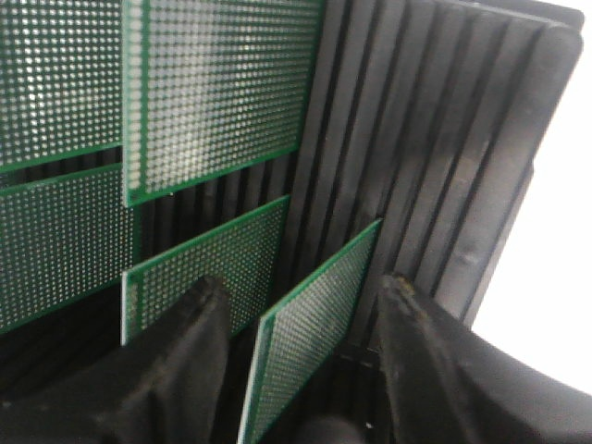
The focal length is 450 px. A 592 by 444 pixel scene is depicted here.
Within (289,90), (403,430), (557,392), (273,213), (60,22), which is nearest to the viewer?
(557,392)

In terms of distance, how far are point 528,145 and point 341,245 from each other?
0.076m

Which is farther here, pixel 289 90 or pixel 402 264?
pixel 402 264

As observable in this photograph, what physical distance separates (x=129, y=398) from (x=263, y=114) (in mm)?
101

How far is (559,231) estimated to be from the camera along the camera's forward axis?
0.620ft

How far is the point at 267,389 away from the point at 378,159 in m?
0.087

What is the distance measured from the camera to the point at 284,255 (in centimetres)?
19.4

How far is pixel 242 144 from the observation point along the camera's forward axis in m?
0.146

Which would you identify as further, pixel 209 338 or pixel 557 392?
pixel 209 338

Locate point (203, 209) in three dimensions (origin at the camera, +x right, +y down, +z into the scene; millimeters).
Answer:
(-40, 3, 197)

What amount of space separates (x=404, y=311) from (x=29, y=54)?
0.119m

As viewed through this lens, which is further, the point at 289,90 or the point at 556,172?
the point at 556,172

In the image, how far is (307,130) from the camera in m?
0.169

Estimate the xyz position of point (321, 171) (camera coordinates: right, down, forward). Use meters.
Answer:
(0.010, -0.012, 0.175)

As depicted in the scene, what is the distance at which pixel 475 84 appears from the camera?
0.149 meters

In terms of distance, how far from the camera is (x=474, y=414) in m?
0.071

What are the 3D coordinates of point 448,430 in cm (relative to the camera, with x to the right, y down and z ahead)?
(2.6, 3.9, 7.8)

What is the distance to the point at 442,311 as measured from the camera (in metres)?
0.098

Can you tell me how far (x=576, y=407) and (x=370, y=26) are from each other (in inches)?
4.88

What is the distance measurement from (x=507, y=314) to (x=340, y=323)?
79 mm

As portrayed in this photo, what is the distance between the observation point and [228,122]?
0.136 meters

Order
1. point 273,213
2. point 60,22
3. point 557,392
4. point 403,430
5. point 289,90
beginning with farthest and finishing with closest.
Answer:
point 273,213, point 289,90, point 60,22, point 403,430, point 557,392

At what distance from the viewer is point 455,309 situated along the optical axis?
182mm
